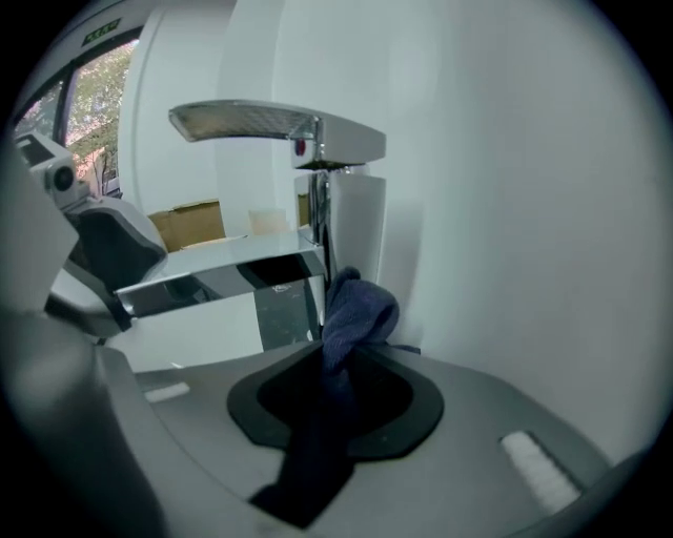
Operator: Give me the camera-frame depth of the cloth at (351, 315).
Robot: 9.7 cm
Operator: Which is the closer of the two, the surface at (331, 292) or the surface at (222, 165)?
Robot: the surface at (331, 292)
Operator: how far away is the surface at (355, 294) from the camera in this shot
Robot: 9.9 cm
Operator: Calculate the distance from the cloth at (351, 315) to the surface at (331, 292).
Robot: 1.9 cm
